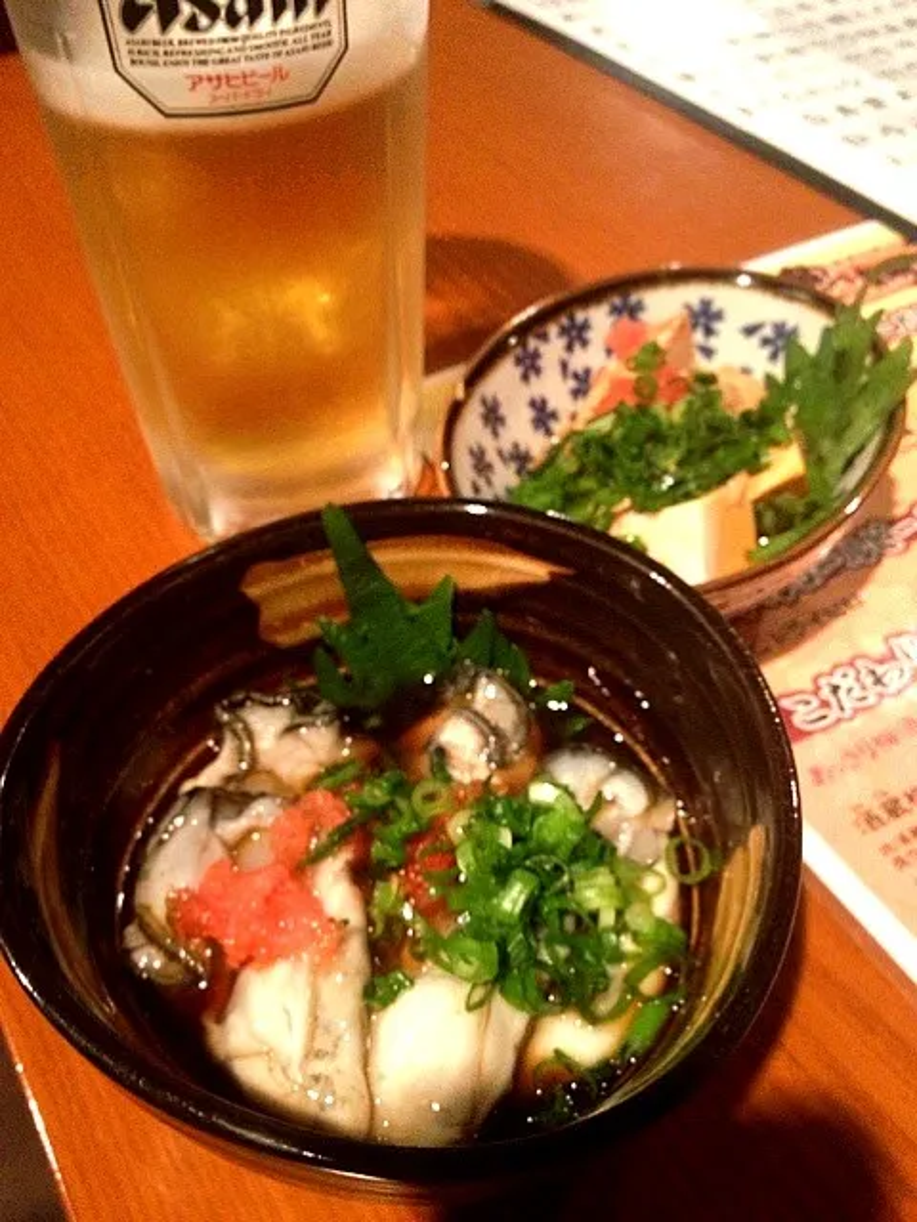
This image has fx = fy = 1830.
Is the small blue and white bowl at (575, 352) nearer the camera than the shiso leaf at (379, 629), or is it the reverse?
the shiso leaf
7 centimeters wide hole, the shiso leaf at (379, 629) pass or not
yes
Teleop here, how wide is the small blue and white bowl at (575, 352) so I can set the jaws?
11.0 centimeters
The small blue and white bowl at (575, 352) and the shiso leaf at (379, 629): distance?
12.3 centimeters
